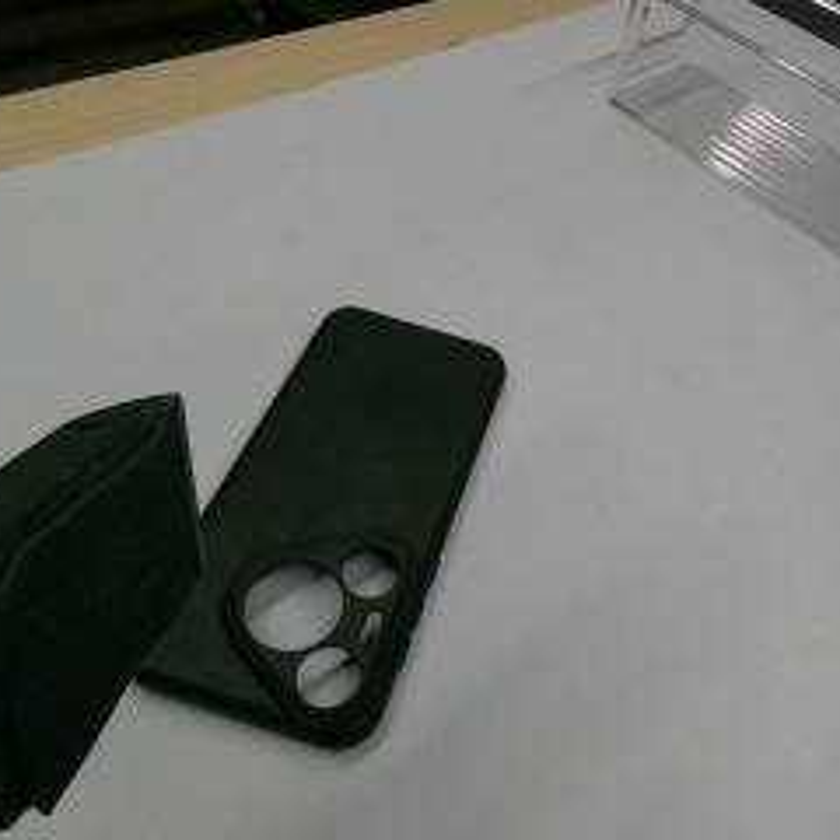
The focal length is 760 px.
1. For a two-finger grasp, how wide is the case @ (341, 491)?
Probably around 0.074m.
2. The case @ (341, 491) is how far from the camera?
I'd say 0.257m.
